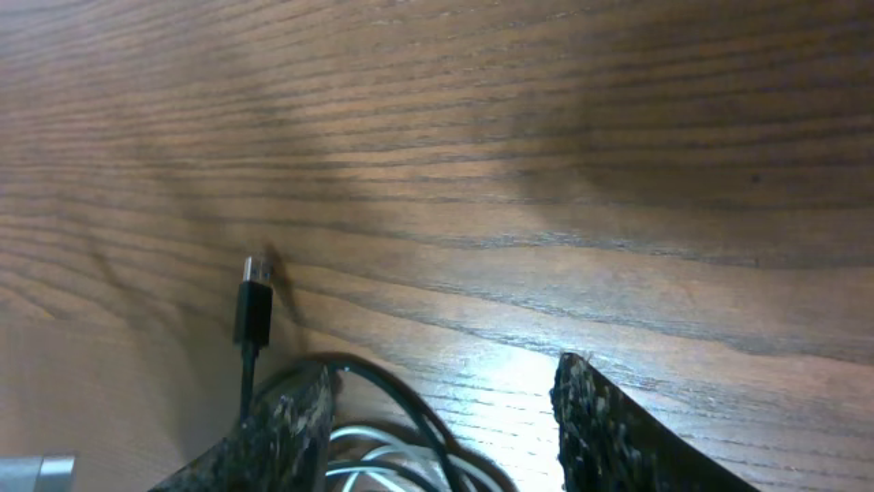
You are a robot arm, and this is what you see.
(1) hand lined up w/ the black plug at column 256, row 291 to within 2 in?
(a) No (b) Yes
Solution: (a) No
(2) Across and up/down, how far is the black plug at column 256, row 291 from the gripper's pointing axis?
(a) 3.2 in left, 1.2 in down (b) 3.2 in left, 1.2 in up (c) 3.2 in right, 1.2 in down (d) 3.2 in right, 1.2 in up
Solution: (a) 3.2 in left, 1.2 in down
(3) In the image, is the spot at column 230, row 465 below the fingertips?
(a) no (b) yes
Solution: (b) yes
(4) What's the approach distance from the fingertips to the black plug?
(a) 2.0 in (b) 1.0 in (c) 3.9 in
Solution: (c) 3.9 in
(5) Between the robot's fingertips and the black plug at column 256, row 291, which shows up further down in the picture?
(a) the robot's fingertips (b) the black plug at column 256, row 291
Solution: (a) the robot's fingertips
